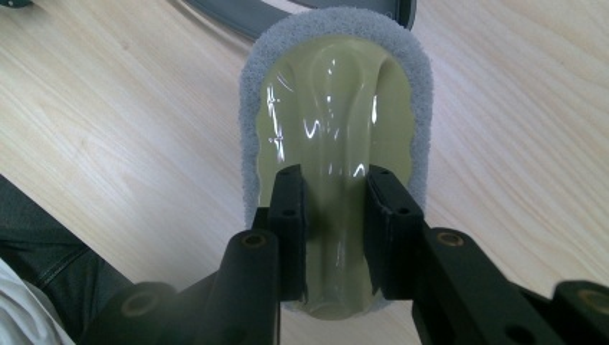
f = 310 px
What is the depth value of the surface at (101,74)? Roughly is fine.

Around 23cm

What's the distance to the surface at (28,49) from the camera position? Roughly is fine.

Around 23cm

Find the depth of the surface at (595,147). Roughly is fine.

Around 22cm

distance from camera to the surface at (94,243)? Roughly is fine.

Around 26cm

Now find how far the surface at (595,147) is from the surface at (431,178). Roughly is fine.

Around 12cm

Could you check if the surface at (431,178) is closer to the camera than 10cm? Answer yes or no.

No

